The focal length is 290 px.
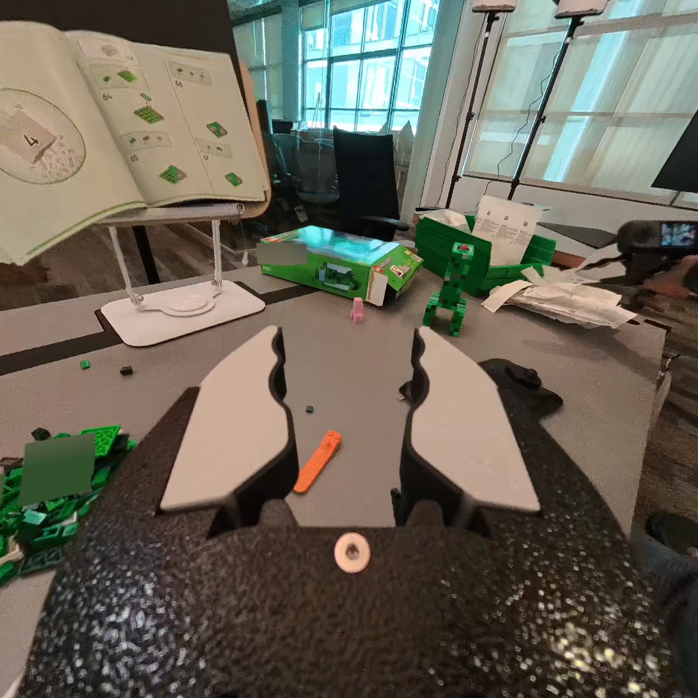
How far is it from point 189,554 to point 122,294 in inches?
25.03

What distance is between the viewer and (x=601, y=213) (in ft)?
10.572

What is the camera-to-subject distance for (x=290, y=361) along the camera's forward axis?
1.396ft

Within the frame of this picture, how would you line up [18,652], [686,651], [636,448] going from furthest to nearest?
[636,448] → [686,651] → [18,652]

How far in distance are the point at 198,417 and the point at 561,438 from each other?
41.3 centimetres

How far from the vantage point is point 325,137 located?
12.657ft

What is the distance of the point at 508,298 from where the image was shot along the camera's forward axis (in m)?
0.632

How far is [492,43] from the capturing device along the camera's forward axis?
3.328 metres

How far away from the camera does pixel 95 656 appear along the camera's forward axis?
0.040 m

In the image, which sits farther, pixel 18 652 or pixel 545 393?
pixel 545 393

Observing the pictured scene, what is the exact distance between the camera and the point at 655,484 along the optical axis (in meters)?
1.109

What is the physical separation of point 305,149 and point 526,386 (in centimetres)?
404.2

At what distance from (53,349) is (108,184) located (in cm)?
23.3

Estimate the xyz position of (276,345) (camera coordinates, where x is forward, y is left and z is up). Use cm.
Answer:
(11.2, 2.8, 0.1)

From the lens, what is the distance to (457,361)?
10.2 cm

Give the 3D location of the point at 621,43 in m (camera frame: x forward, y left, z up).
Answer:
(2.770, -2.581, 2.894)

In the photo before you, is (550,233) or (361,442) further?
(550,233)

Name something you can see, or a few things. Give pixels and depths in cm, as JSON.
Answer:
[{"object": "white stand", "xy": [181, 309], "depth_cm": 49.0}, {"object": "grey worktop", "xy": [351, 362], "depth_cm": 43.8}]
